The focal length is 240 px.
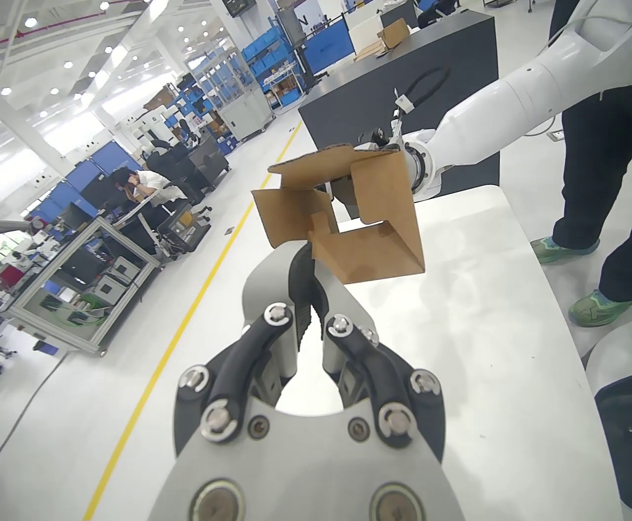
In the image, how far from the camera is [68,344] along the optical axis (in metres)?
2.099

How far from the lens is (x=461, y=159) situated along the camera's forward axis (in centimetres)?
32.3

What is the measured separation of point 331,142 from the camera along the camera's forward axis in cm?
105.7

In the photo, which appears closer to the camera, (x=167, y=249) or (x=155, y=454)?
(x=155, y=454)

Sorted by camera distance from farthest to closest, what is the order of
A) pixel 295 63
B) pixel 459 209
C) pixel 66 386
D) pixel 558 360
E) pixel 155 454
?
pixel 295 63 > pixel 66 386 > pixel 155 454 > pixel 459 209 > pixel 558 360

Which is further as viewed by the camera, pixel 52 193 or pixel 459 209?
pixel 52 193

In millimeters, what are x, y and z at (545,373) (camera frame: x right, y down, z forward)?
(311, 145, 285)

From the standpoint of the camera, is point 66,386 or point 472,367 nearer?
point 472,367

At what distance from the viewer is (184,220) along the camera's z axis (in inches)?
113.82

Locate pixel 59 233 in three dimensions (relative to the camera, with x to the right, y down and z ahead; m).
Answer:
(-2.856, -0.353, 2.526)

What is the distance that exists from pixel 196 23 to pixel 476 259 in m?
8.818

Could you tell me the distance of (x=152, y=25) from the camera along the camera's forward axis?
5.324 meters

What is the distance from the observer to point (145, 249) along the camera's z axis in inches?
116.28

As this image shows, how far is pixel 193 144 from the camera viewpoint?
4.266 meters

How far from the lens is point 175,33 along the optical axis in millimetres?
5686

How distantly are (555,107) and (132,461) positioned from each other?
2.233 meters

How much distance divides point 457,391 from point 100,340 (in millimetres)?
3092

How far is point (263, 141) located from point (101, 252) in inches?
137.16

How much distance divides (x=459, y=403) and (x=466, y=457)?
0.063 metres

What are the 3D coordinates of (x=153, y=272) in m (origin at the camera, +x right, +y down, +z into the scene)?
(-2.040, 0.109, 3.046)

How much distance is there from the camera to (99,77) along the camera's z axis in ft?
17.563

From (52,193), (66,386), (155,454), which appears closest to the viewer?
(155,454)

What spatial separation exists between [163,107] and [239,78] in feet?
7.382
